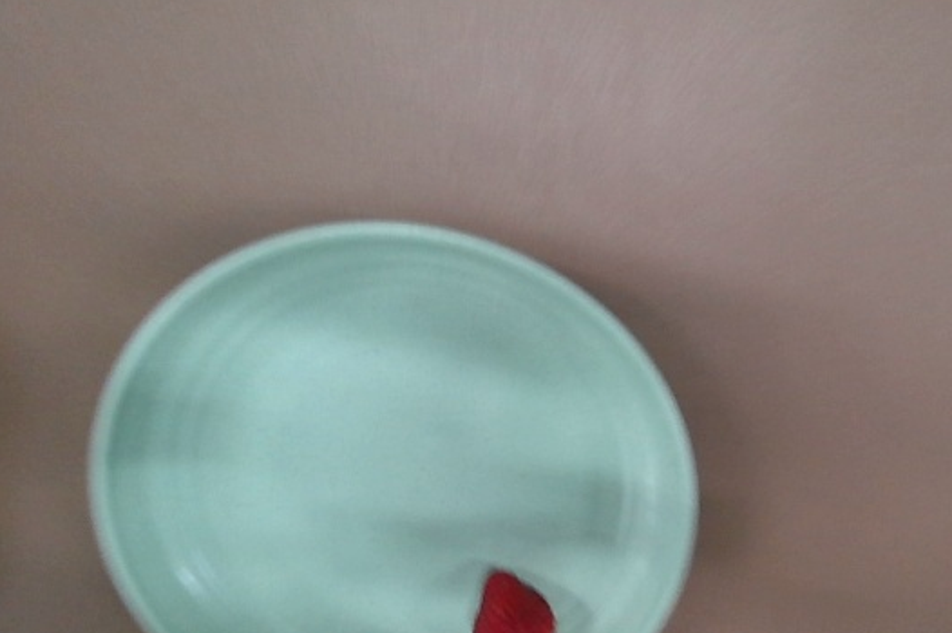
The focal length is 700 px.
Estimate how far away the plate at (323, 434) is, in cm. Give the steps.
Physical size ≈ 19.9 cm
Edge pixels: (112, 371), (674, 603)
Size in the image = √((674 − 112)² + (603 − 371)²) = 608 px
Depth = focal length × physical size ÷ size in the image = 700 × 19.9 ÷ 608 = 22.9 cm
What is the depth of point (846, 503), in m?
0.27
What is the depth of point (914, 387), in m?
0.26
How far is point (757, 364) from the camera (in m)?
0.25
